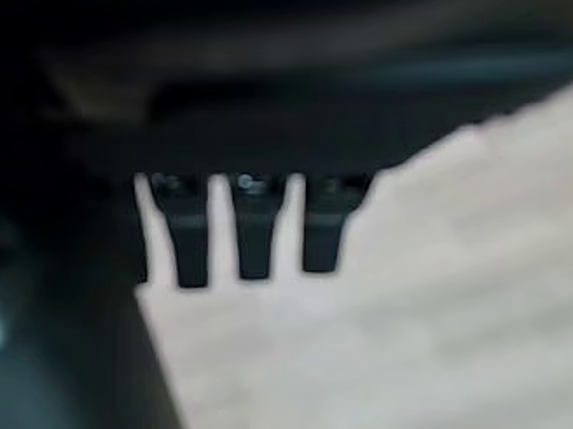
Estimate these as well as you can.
distance camera the spot at pixel (538, 377)
Give it in cm. Just the number. 65
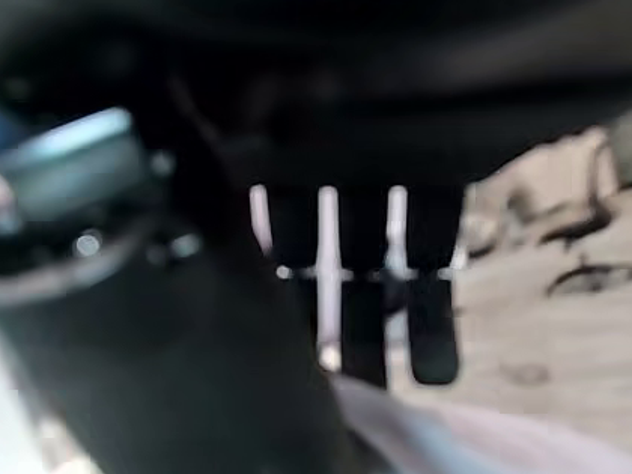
distance camera the spot at pixel (306, 384)
Give it in cm. Just the number. 8
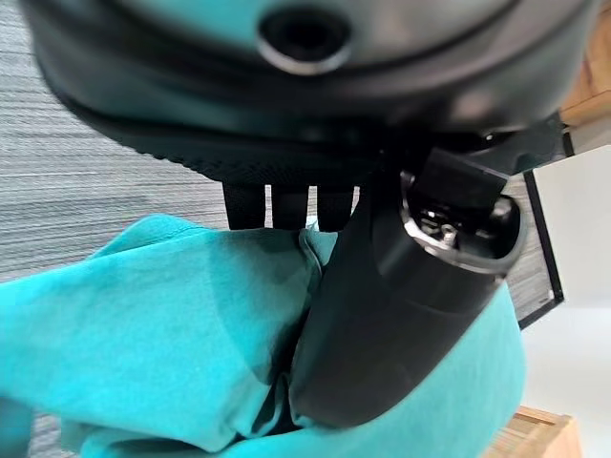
distance camera the spot at pixel (216, 260)
Give it in cm. Just the number. 10
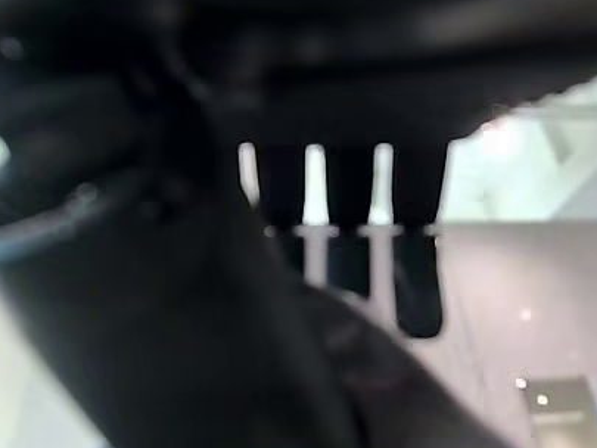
distance camera the spot at pixel (252, 248)
Give it in cm. Just the number. 7
